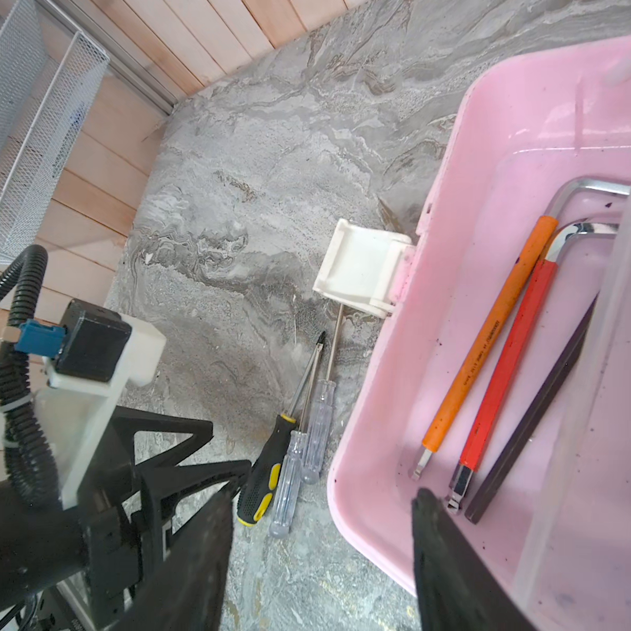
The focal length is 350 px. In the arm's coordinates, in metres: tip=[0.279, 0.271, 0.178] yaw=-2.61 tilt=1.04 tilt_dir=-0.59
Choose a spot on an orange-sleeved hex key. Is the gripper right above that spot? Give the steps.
Orange-sleeved hex key: at (487, 345)
Where the gripper would land: (463, 491)
Gap right in the image: about 0.029 m
Gap up in the image: about 0.079 m
Image right, in the arm's axes = (cos(yaw), sin(yaw)) = (cos(-2.61), sin(-2.61)) = (-0.862, -0.507)
Image up, in the arm's axes = (-sin(yaw), cos(yaw)) = (0.507, -0.862)
Move = gap right * image right + gap up * image up = 0.029 * (-0.862, -0.507) + 0.079 * (0.507, -0.862) = (0.015, -0.083) m
Target = tip + move = (0.279, 0.271) + (0.015, -0.083) = (0.294, 0.188) m
Distance to move = sqrt(0.015^2 + (-0.083)^2) = 0.084 m
Lined up (within 0.02 m)? 0.084 >= 0.02, so no
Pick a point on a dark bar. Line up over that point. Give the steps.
Dark bar: at (539, 409)
Where the gripper would land: (463, 491)
Gap right in the image: about 0.049 m
Gap up in the image: about 0.041 m
Image right, in the arm's axes = (cos(yaw), sin(yaw)) = (cos(-2.61), sin(-2.61)) = (-0.862, -0.507)
Image up, in the arm's axes = (-sin(yaw), cos(yaw)) = (0.507, -0.862)
Move = gap right * image right + gap up * image up = 0.049 * (-0.862, -0.507) + 0.041 * (0.507, -0.862) = (-0.021, -0.060) m
Target = tip + move = (0.279, 0.271) + (-0.021, -0.060) = (0.258, 0.211) m
Distance to move = sqrt((-0.021)^2 + (-0.060)^2) = 0.064 m
Lined up before the move (within 0.02 m)? 0.064 >= 0.02, so no
